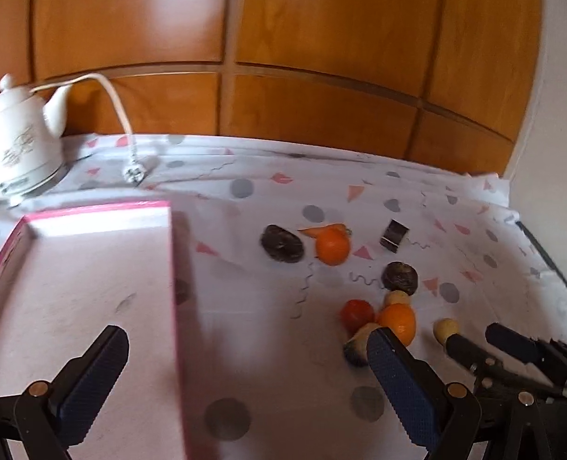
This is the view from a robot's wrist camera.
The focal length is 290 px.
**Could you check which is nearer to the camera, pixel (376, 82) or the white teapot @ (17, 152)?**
The closer one is the white teapot @ (17, 152).

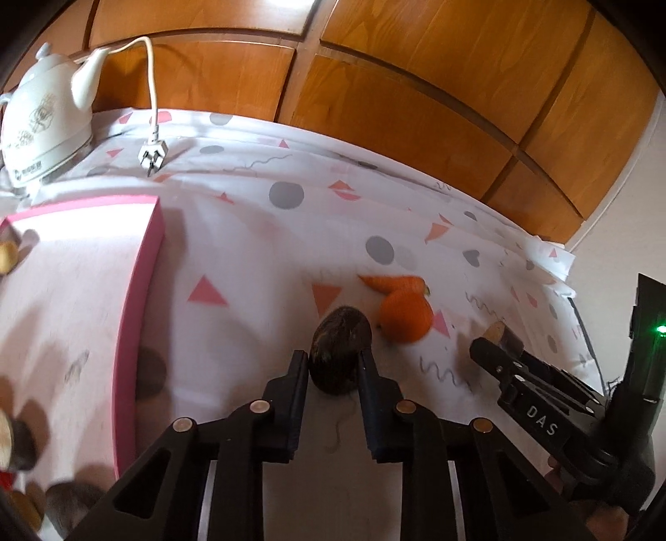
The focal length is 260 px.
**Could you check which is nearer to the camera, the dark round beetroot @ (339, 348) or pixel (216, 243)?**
The closer one is the dark round beetroot @ (339, 348).

